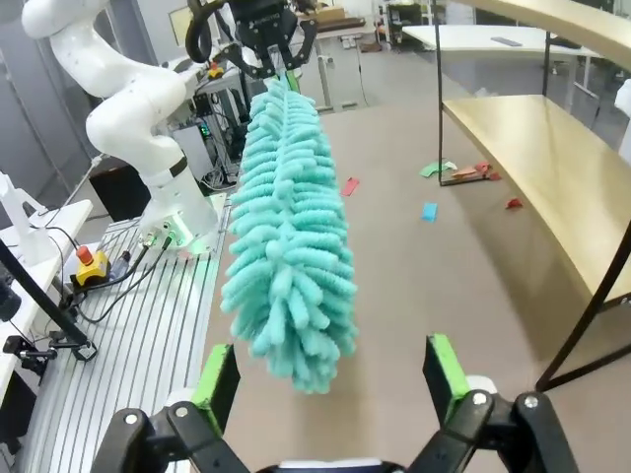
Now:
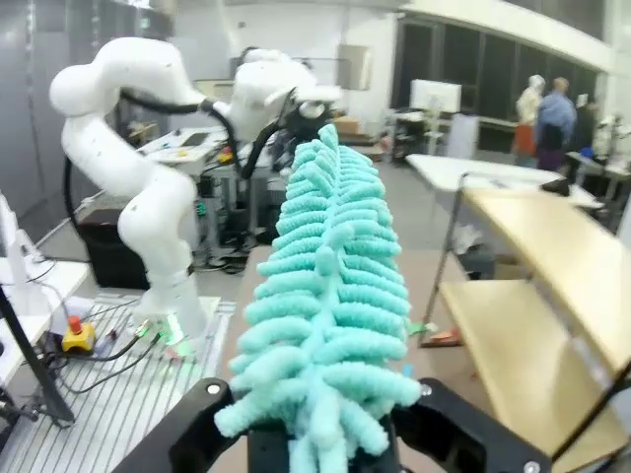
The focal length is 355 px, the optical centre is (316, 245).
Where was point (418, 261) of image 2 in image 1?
[426, 109]
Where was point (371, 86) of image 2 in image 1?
out of view
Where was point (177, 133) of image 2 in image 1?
[166, 65]
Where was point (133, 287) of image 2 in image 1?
hidden
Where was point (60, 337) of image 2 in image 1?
[75, 275]
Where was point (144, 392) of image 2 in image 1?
[162, 301]
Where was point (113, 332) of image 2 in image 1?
[126, 253]
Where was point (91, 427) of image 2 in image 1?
[113, 351]
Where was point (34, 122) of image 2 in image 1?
[22, 105]
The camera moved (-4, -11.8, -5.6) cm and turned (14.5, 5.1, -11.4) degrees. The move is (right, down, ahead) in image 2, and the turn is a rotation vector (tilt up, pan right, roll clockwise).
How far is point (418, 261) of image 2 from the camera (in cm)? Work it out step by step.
In image 1: (426, 109)
Lens distortion: too large to triangulate
Depth by eye: about 97.4 cm
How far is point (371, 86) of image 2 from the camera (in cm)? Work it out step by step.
In image 1: out of view, so can't triangulate
Depth by eye: about 570.2 cm
